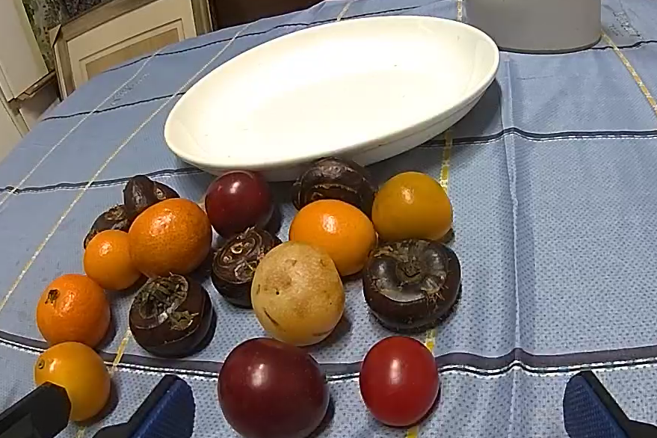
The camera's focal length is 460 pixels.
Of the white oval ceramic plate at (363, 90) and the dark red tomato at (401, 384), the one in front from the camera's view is the dark red tomato.
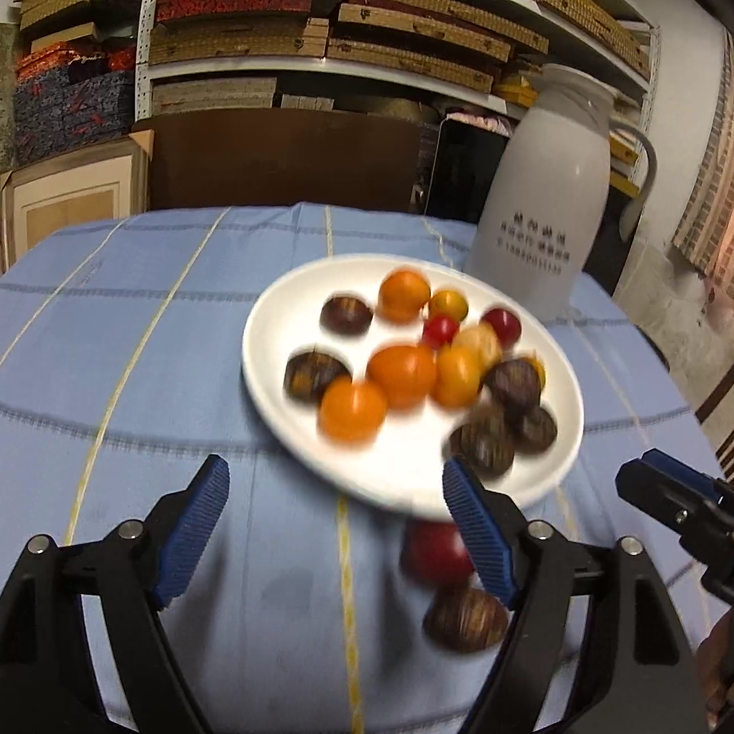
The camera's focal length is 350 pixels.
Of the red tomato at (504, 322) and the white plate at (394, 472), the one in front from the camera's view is the white plate.
